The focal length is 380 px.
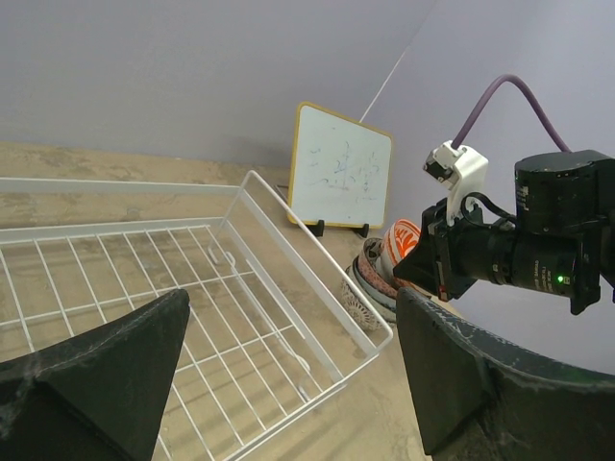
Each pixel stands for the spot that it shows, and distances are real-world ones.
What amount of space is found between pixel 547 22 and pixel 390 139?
0.35 metres

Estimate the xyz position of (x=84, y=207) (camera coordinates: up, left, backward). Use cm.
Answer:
(3.2, 28.1, -45.6)

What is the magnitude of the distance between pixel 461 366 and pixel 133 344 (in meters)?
0.09

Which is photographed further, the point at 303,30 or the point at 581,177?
the point at 303,30

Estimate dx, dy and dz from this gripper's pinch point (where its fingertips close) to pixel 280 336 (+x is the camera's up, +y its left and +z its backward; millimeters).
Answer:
(-103, 32, -316)

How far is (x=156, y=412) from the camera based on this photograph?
117 millimetres

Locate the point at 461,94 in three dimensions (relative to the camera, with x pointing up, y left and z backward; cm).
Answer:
(29.7, -31.8, -79.2)

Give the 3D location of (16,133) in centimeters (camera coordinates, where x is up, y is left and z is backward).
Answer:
(13.0, 38.4, -48.0)

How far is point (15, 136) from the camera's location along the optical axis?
480 millimetres

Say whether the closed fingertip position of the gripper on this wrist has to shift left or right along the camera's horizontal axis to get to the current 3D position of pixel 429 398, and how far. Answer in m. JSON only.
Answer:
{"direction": "right", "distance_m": 0.042}

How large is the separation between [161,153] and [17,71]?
0.750 feet

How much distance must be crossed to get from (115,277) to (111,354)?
0.35 m

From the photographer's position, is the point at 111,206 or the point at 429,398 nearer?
the point at 429,398

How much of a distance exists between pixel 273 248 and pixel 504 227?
35.5 centimetres

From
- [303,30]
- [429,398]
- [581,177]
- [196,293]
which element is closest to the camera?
[429,398]

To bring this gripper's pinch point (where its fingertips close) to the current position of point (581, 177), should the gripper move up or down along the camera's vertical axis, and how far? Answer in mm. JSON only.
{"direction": "up", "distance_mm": 68}

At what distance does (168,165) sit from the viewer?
2.071 ft

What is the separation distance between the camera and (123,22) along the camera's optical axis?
47.5cm

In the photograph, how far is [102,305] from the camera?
1.210 feet

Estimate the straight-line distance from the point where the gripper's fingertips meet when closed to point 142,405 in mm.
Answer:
63

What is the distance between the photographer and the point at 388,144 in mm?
832

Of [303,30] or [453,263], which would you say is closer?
[453,263]

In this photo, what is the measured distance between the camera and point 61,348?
0.09 meters

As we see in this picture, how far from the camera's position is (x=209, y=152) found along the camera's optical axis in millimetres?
710

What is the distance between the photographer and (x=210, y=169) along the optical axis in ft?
2.29

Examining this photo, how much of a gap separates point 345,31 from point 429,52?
22.9 cm

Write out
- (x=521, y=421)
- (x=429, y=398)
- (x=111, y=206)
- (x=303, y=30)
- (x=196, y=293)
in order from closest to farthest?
(x=521, y=421) < (x=429, y=398) < (x=196, y=293) < (x=111, y=206) < (x=303, y=30)
